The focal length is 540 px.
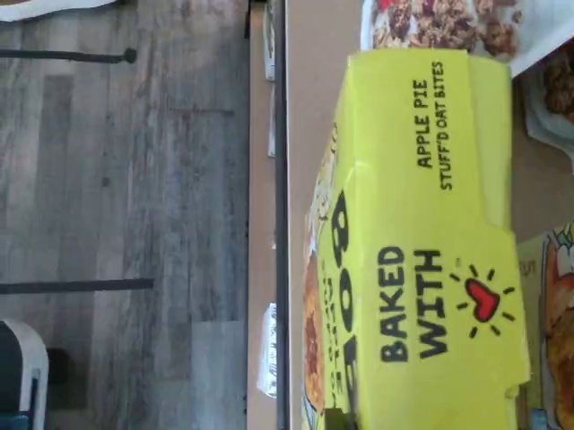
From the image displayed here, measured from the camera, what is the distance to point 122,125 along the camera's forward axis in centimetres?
107.4

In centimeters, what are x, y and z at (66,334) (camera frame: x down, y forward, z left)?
(19.3, 96.0, 40.1)

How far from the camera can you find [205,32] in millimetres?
1152

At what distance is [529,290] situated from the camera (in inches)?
11.83

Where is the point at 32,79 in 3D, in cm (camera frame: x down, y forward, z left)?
(-28.9, 108.2, 52.0)

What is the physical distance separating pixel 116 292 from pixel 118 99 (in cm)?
38.8

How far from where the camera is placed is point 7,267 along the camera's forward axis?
3.208 ft

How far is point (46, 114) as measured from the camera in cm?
106.5

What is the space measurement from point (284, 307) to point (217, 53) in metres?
0.938

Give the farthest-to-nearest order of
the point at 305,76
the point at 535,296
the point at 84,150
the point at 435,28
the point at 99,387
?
the point at 84,150 → the point at 99,387 → the point at 305,76 → the point at 535,296 → the point at 435,28

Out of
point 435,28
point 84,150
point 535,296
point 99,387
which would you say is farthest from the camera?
point 84,150

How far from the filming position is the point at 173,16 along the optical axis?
1.154 m

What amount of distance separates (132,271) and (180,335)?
0.148 meters

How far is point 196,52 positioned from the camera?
1.137m

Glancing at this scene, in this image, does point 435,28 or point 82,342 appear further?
point 82,342

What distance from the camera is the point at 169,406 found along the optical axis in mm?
948

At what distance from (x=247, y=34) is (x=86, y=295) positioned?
609 mm

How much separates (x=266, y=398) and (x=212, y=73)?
0.658m

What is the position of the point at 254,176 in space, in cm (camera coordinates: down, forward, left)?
(-8.9, 100.1, 7.5)

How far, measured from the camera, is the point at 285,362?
302 mm

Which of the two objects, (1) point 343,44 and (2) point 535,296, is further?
(1) point 343,44

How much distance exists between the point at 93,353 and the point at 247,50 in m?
0.677
